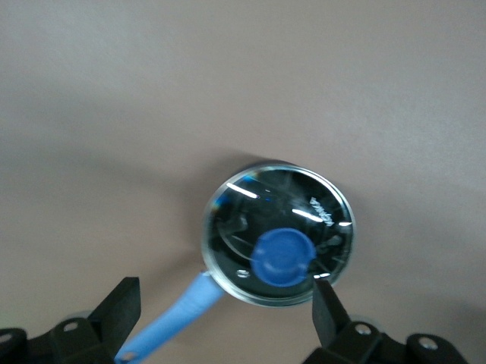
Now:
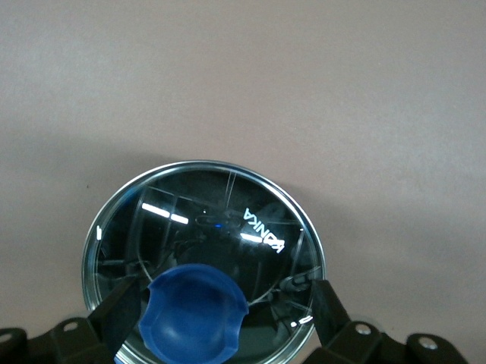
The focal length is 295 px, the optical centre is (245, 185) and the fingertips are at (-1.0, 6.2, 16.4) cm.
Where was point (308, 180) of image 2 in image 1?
[344, 178]
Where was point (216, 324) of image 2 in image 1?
[293, 262]
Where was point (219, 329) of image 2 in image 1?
[295, 265]
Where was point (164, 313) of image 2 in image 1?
[265, 254]
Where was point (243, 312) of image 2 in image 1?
[312, 259]
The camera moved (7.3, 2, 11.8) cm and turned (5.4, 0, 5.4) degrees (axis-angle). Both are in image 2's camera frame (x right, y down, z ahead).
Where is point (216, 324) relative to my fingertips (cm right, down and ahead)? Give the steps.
In image 1: (293, 262)
Lens distortion: small
Corrected for the turn = (293, 262) rotated by (-5.4, 0, -5.4) degrees = (303, 287)
Shift in x = 303 - 216 = 87 px
Pixels from centre = 303 - 245 = 58 px
Depth = (focal length * move right - pixels from centre * move ahead) / shift = (295 * 7.3 - 58 * 11.8) / 87 = (2153.5 - 684.4) / 87 = 1469.1 / 87 = 16.9 cm
Right of the camera = (x - centre x) * depth / focal length = (216 - 245) * 16.9 / 295 = -1.7 cm
Down from the camera = (y - centre y) * depth / focal length = (324 - 185) * 16.9 / 295 = 8.0 cm
Offset = (right, down, depth) - fingertips = (-1.7, 8.0, 16.9) - (-1.0, 6.2, 16.4) = (-0.7, 1.8, 0.5) cm
Between the fingers? no
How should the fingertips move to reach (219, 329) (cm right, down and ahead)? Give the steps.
In image 1: (295, 265)
Lens distortion: small
Corrected for the turn = (295, 265) rotated by (-5.4, 0, -5.4) degrees = (305, 290)
Shift in x = 305 - 219 = 86 px
Pixels from centre = 305 - 245 = 60 px
Depth = (focal length * move right - pixels from centre * move ahead) / shift = (295 * 7.3 - 60 * 11.8) / 86 = (2153.5 - 708) / 86 = 1445.5 / 86 = 16.8 cm
Right of the camera = (x - centre x) * depth / focal length = (219 - 245) * 16.8 / 295 = -1.5 cm
Down from the camera = (y - centre y) * depth / focal length = (329 - 185) * 16.8 / 295 = 8.2 cm
Offset = (right, down, depth) - fingertips = (-1.5, 8.2, 16.8) - (-1.0, 6.2, 16.4) = (-0.5, 2.0, 0.4) cm
Between the fingers? no
